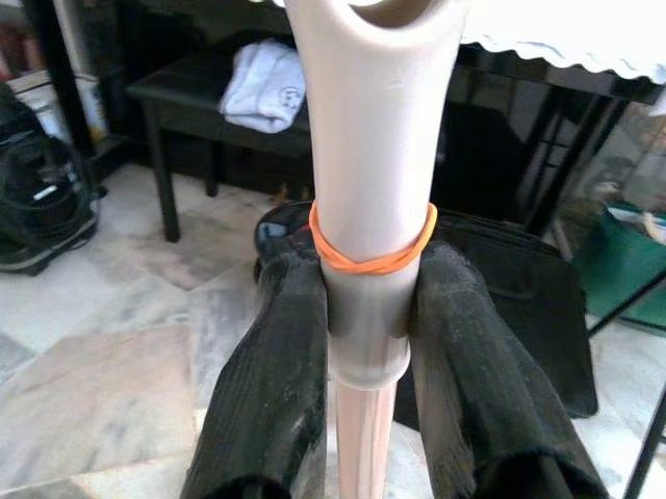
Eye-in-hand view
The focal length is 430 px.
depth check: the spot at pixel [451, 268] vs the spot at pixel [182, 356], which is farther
spot at pixel [182, 356]
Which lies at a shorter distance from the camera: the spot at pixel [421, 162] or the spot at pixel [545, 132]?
spot at pixel [421, 162]
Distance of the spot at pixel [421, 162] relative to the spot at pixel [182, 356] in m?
0.985
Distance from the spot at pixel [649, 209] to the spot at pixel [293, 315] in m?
1.556
